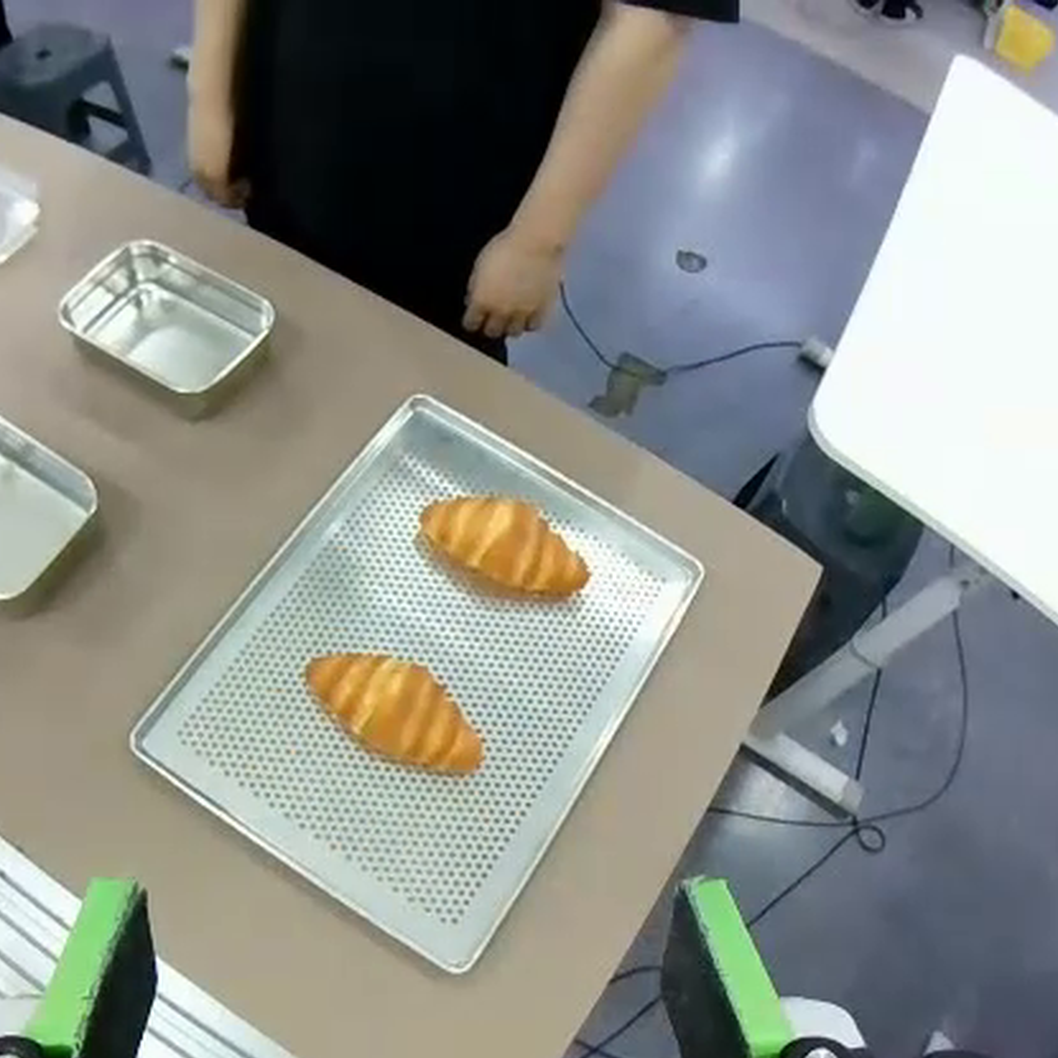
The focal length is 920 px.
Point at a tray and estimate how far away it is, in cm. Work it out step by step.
Location: (335, 817)
Edge pixels: (269, 565), (587, 777)
Span in the image = √((587 - 269)² + (777 - 565)²) = 382 px
Actual span ≈ 30.8 cm
Distance = focal length · actual span / span in the image = 920 · 30.8 / 382 = 74.2 cm
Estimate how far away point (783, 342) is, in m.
2.101
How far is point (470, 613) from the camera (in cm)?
75.0
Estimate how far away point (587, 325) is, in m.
2.064
